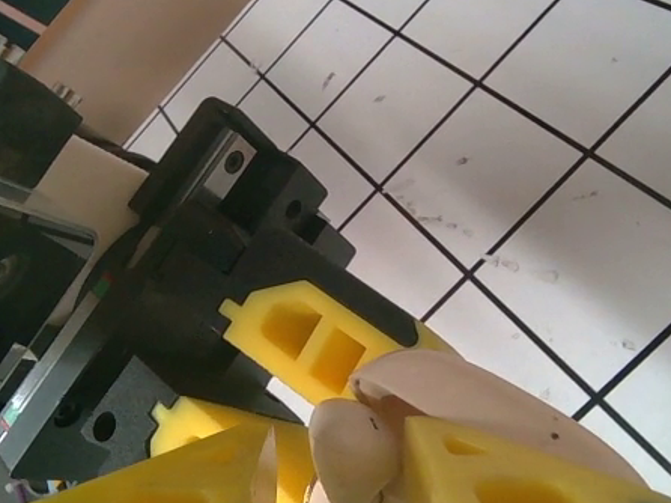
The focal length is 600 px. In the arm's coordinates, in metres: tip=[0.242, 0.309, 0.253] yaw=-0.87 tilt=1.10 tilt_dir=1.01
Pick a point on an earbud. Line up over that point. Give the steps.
Earbud: at (355, 458)
Spot straight below the gripper: (346, 453)
Error right in the image ≈ 0.002 m
Error up in the image ≈ -0.001 m
Image right, in the arm's axes = (cos(yaw), sin(yaw)) = (cos(-0.87), sin(-0.87)) = (0.645, -0.764)
Image up, in the arm's axes = (-sin(yaw), cos(yaw)) = (0.764, 0.645)
Move = error right · image right + error up · image up = 0.002 · (0.645, -0.764) + (-0.001) · (0.764, 0.645) = (0.001, -0.002) m
Goal = tip + move = (0.242, 0.309) + (0.001, -0.002) = (0.243, 0.307) m
Length of the move = √(0.001² + (-0.002)²) = 0.002 m
Lined up to begin with (within 0.02 m)? 0.002 < 0.02, so yes
